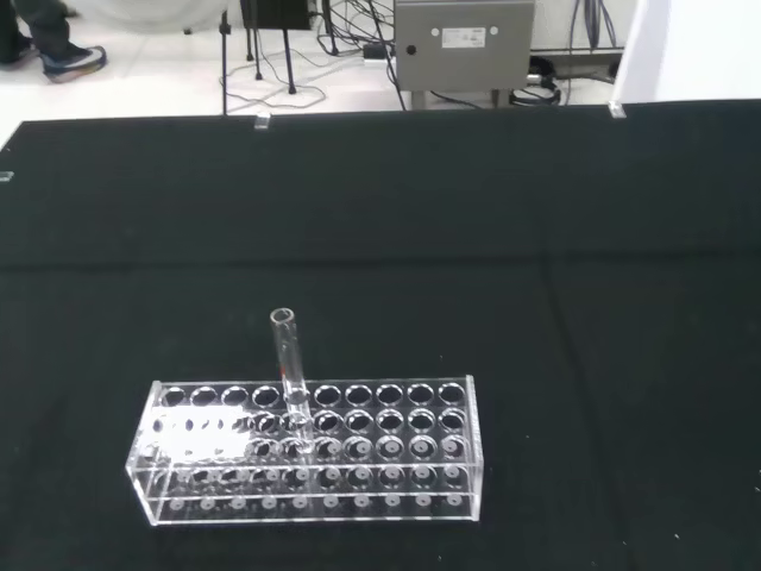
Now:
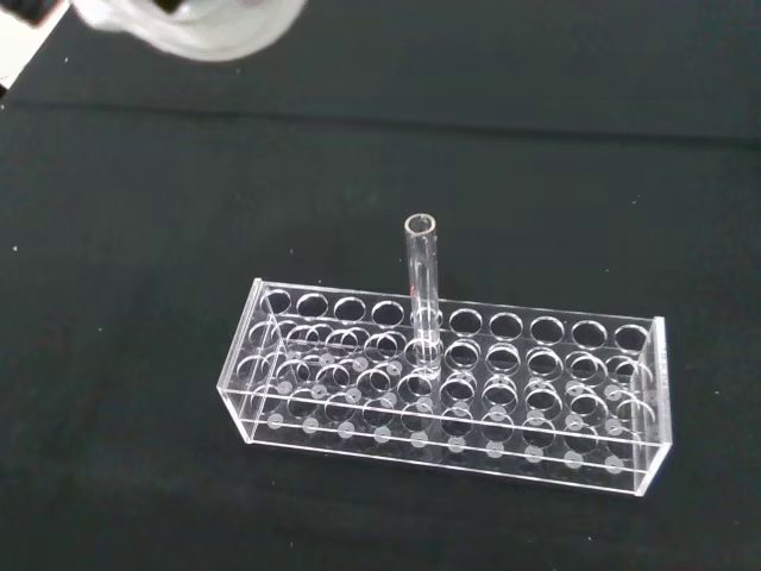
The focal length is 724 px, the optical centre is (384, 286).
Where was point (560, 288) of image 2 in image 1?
[404, 370]
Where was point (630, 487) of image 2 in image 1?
[468, 512]
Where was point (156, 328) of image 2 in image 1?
[65, 441]
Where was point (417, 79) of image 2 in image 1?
[280, 224]
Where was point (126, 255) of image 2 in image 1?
[34, 385]
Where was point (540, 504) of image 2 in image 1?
[399, 534]
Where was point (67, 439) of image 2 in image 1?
out of view
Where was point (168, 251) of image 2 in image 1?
[72, 378]
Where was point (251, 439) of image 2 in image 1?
[157, 520]
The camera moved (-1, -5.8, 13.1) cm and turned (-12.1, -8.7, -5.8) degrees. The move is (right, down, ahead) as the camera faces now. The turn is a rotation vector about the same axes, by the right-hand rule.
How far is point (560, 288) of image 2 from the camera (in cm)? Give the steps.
Same point in image 1: (404, 370)
Lens distortion: small
Without the rotation = (404, 370) rotated by (12.1, 8.7, 5.8) degrees = (514, 224)
Parallax in y = 224 − 288 = -64 px
Pixels from centre = 224 − 286 = -62 px
Depth = (focal length × move down − pixels from centre × move ahead) ÷ parallax = (724 × (-5.8) − (-62) × 13.1) ÷ (-64) = (-4199.2 − (-812.2)) ÷ (-64) = -3387 ÷ (-64) = 52.9 cm
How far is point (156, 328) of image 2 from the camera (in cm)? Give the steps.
Same point in image 1: (65, 441)
Lens distortion: small
Without the rotation = (65, 441) rotated by (12.1, 8.7, 5.8) degrees = (188, 257)
Parallax in y = 257 − 328 = -71 px
Pixels from centre = 257 − 286 = -29 px
Depth = (focal length × move down − pixels from centre × move ahead) ÷ parallax = (724 × (-5.8) − (-29) × 13.1) ÷ (-71) = (-4199.2 − (-379.9)) ÷ (-71) = -3819.3 ÷ (-71) = 53.8 cm
